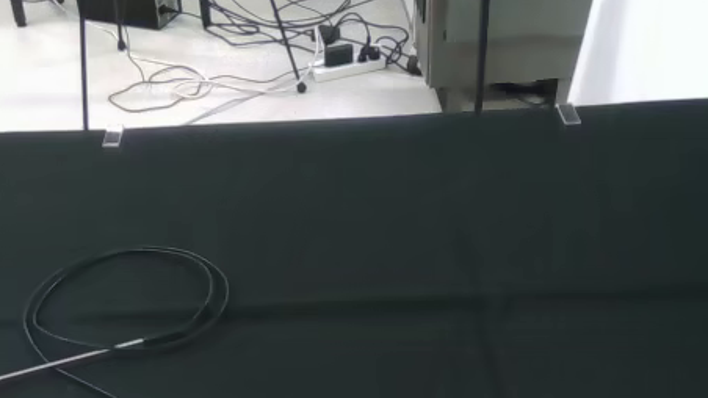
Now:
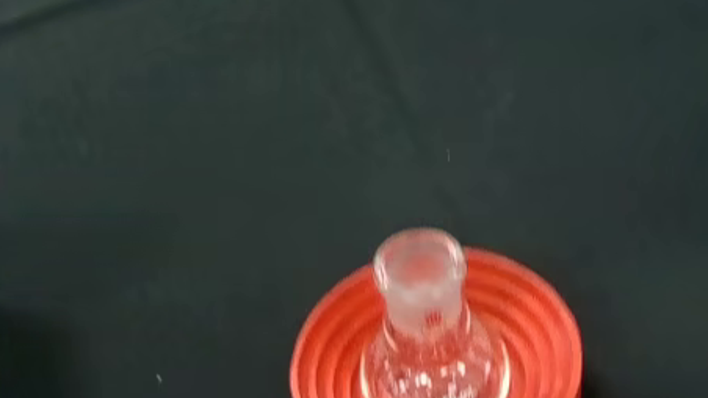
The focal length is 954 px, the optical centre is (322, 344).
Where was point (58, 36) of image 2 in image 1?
[283, 329]
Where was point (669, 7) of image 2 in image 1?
out of view
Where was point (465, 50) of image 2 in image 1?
out of view
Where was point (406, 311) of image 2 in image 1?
out of view
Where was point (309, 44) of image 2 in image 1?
[459, 389]
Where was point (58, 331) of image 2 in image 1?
out of view
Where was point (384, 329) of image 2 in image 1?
out of view
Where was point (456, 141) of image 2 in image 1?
out of view
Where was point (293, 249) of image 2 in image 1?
out of view
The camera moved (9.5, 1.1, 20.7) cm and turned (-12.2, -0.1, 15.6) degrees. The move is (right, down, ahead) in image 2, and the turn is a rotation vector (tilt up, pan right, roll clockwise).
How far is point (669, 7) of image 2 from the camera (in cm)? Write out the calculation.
In image 1: out of view, so can't triangulate
Depth ≈ 45.8 cm
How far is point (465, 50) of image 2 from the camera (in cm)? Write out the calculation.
In image 1: out of view, so can't triangulate
Depth ≈ 47.1 cm
